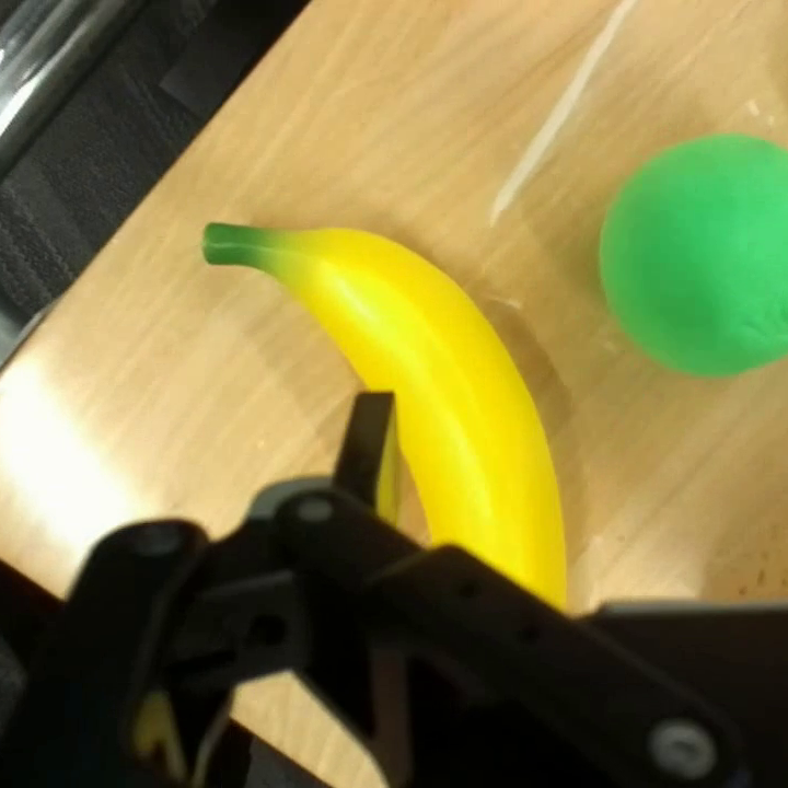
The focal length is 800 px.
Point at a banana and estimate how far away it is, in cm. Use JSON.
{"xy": [417, 340], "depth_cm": 19.7}
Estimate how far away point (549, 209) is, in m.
0.231
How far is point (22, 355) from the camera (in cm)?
22.1
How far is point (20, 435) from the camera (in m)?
0.222
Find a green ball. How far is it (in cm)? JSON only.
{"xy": [723, 231], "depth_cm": 18.4}
